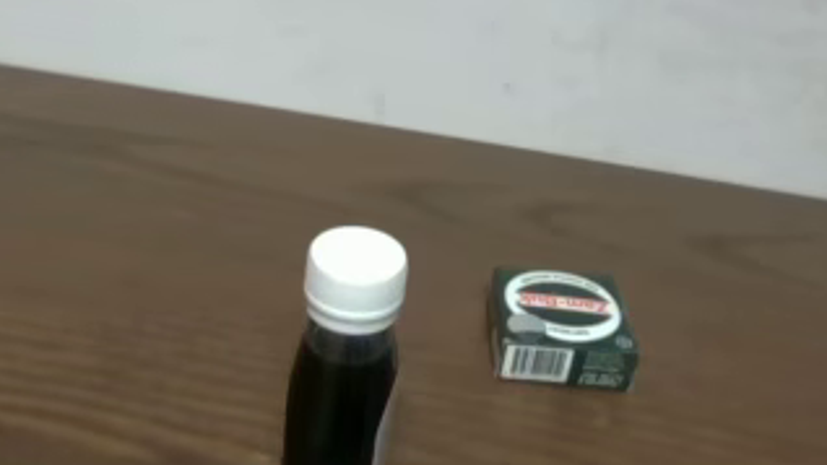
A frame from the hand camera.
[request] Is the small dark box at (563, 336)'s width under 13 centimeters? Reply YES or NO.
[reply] YES
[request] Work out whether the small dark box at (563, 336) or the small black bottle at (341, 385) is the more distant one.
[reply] The small dark box
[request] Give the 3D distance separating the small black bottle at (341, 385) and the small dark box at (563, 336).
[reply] 149 millimeters
